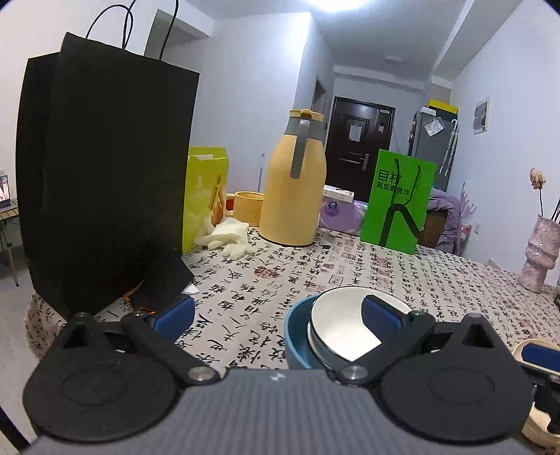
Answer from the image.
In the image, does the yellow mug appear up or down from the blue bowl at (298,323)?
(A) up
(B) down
(A)

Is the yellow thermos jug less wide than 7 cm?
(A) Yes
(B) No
(B)

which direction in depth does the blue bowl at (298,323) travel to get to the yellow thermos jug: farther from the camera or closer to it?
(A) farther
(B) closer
(A)

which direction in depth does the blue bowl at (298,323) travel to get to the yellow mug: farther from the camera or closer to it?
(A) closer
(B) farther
(B)

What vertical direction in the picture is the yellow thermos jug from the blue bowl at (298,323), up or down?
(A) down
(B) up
(B)

